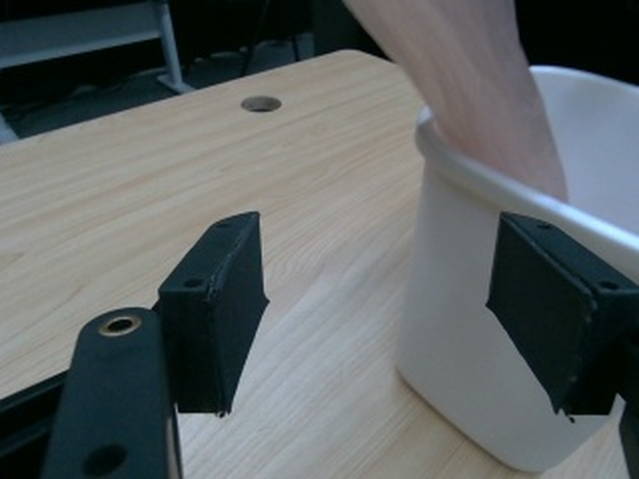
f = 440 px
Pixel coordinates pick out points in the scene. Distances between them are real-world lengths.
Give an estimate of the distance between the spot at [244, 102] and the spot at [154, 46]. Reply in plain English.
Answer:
A straight line from the spot at [244, 102] to the spot at [154, 46] would be 200.0 centimetres long.
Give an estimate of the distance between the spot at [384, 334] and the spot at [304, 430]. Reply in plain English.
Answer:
A straight line from the spot at [384, 334] to the spot at [304, 430] would be 8.0 centimetres long.
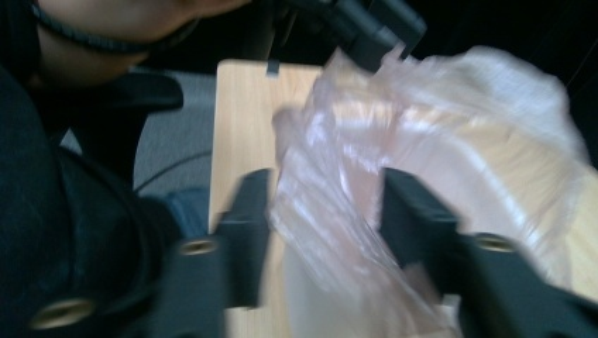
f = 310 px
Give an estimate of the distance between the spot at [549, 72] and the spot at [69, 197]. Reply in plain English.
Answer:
A straight line from the spot at [549, 72] to the spot at [69, 197] would be 164.9 centimetres long.
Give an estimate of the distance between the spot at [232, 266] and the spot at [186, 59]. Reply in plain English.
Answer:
A straight line from the spot at [232, 266] to the spot at [186, 59] would be 144.5 centimetres long.
